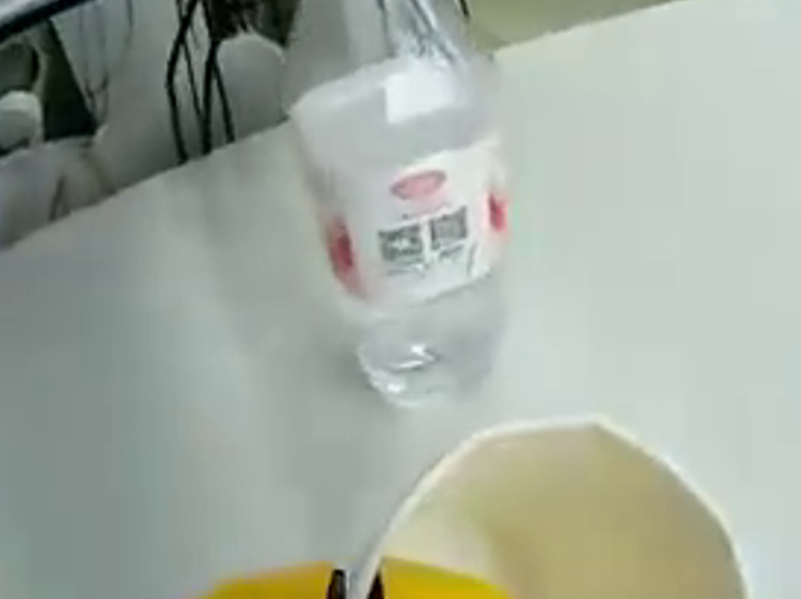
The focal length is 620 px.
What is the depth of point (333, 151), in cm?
14.8
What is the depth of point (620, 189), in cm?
28.5
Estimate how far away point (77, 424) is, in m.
0.247
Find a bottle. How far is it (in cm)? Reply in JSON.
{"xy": [382, 80], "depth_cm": 13.5}
